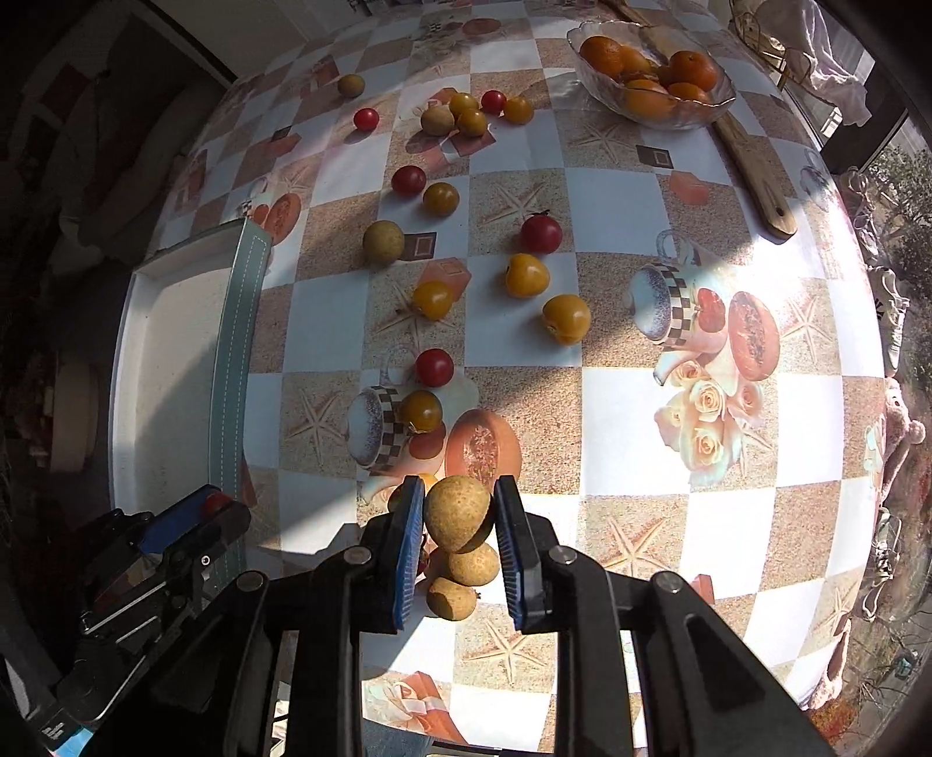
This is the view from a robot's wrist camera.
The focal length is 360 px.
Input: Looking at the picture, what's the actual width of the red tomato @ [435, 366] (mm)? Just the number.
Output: 20
